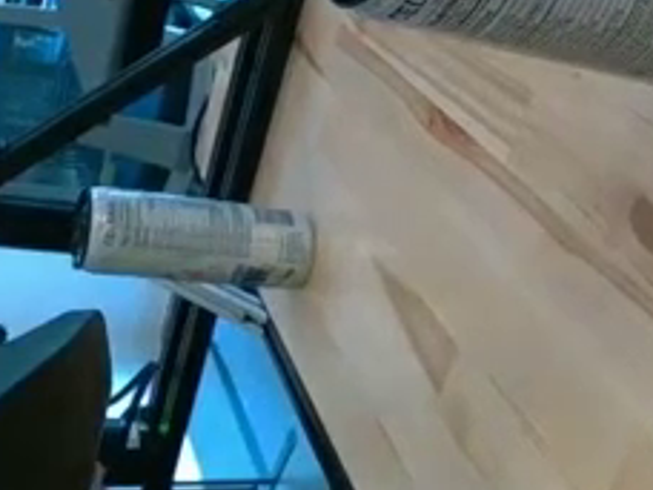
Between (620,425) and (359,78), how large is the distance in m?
0.335

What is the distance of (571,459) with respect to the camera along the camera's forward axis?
0.388m

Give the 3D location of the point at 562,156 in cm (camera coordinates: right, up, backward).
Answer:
(10.8, 4.0, -41.3)

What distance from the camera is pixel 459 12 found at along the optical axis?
25.4 cm

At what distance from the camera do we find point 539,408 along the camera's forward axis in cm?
41.2

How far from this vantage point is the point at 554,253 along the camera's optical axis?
1.355 feet

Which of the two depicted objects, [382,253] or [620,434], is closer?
[620,434]

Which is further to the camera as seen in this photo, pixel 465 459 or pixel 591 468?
pixel 465 459

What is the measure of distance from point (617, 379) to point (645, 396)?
0.018m

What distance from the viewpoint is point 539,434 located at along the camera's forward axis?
410 mm

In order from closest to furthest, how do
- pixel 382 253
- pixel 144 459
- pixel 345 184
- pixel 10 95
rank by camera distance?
pixel 382 253 → pixel 345 184 → pixel 144 459 → pixel 10 95

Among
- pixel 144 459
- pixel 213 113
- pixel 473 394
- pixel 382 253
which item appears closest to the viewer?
pixel 473 394

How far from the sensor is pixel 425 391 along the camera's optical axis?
50.7cm

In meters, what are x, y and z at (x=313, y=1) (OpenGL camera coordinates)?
(-0.009, 0.193, -0.728)

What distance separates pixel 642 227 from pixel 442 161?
168 mm

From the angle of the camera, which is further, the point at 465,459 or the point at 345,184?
the point at 345,184

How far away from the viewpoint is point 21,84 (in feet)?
8.486

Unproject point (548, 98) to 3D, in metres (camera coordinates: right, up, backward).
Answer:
(0.104, 0.068, -0.425)

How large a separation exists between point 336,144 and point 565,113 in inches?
10.27

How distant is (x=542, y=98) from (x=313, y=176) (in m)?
0.281

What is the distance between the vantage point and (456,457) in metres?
0.471

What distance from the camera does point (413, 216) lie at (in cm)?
53.6

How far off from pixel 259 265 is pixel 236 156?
0.179 m
